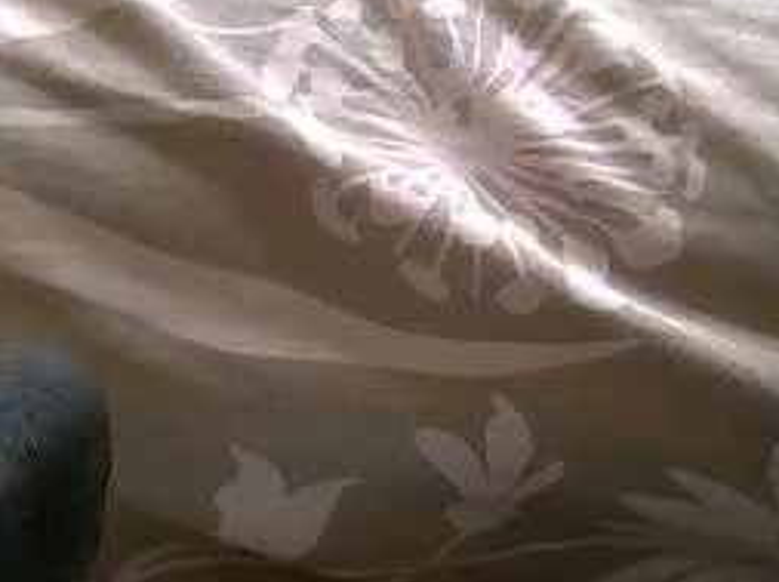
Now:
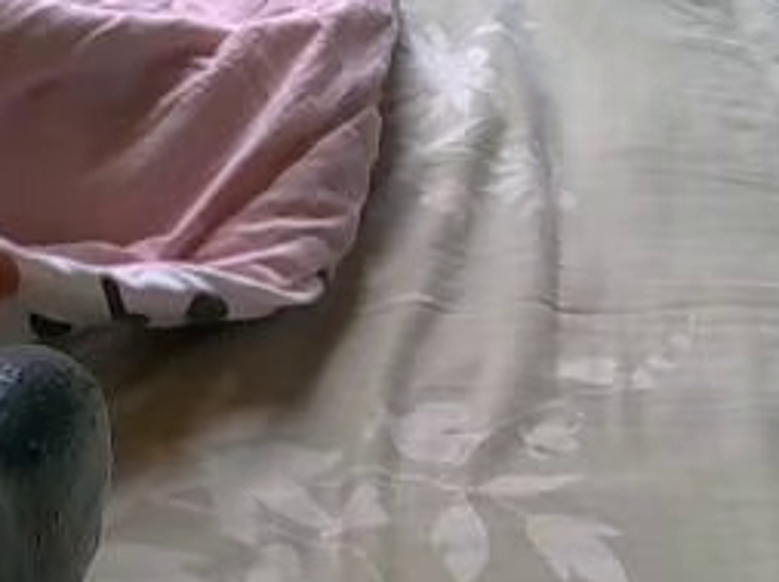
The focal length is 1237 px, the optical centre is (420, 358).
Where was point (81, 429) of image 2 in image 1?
on the gripper
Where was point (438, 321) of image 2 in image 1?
out of view
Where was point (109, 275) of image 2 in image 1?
out of view
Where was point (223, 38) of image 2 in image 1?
out of view
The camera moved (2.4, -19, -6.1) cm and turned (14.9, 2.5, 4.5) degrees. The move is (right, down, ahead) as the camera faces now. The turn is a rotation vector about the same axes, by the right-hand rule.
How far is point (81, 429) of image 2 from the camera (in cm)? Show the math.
Same point in image 1: it moves with the camera, so can't triangulate
Depth by eye ~ 9.6 cm
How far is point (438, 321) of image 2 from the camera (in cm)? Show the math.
Same point in image 1: out of view, so can't triangulate
Depth by eye ~ 52.3 cm
